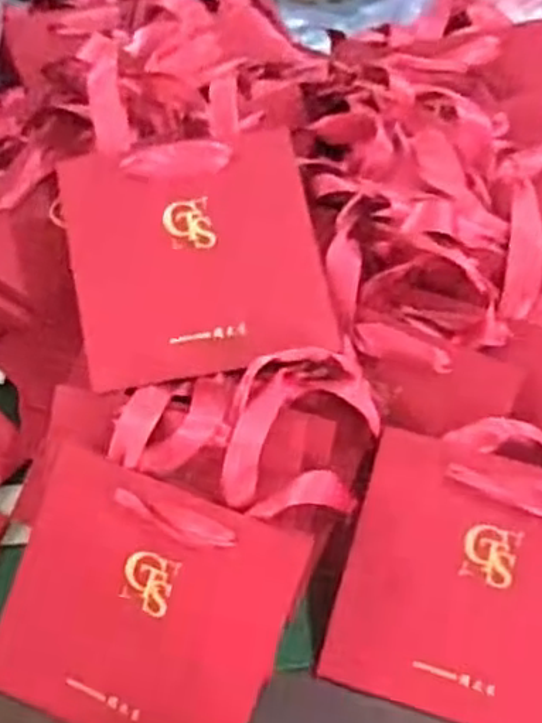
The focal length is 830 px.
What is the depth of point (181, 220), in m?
0.475
